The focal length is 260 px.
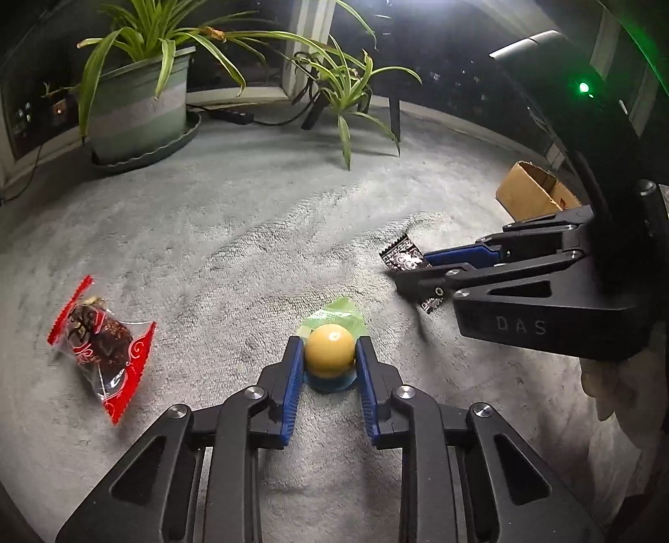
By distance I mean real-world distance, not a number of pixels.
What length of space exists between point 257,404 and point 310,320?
0.227 ft

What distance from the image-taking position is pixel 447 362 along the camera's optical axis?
0.138 m

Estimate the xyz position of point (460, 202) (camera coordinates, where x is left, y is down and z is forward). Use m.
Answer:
(-0.143, -0.082, 0.248)

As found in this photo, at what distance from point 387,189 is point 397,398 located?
0.201 metres

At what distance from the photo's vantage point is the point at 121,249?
14.1cm

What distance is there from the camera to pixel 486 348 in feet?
0.485

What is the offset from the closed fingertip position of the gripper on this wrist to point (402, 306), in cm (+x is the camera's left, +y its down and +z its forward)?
(-4.5, -1.7, 2.5)

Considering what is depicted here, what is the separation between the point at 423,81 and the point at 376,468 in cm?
58.4

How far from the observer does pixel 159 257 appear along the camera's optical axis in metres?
0.144

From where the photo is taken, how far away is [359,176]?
235mm

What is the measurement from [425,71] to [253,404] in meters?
0.573

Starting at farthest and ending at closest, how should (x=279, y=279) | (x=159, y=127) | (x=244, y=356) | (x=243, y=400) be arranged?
(x=159, y=127) > (x=279, y=279) > (x=244, y=356) > (x=243, y=400)

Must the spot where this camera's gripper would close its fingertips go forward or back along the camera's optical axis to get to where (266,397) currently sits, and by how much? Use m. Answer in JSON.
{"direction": "back", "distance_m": 0.056}

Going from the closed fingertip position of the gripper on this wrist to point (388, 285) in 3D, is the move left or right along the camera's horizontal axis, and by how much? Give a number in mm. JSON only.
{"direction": "right", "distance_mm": 38}

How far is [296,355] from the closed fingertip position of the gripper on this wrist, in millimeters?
29

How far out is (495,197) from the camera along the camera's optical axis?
284 mm

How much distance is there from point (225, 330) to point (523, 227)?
0.616ft

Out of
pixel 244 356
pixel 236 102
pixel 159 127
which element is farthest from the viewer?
pixel 236 102

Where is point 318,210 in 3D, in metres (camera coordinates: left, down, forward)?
(0.009, -0.052, 0.194)

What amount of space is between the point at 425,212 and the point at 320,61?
18.6 centimetres

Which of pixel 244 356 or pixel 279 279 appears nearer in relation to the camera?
pixel 244 356

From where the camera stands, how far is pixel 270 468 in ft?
0.299

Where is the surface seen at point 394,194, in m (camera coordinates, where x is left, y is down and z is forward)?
(-0.060, -0.077, 0.227)

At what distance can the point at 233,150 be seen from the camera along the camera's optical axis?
0.762 ft

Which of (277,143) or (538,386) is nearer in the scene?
(538,386)

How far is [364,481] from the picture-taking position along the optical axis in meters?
0.093

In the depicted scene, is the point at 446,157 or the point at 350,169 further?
the point at 446,157
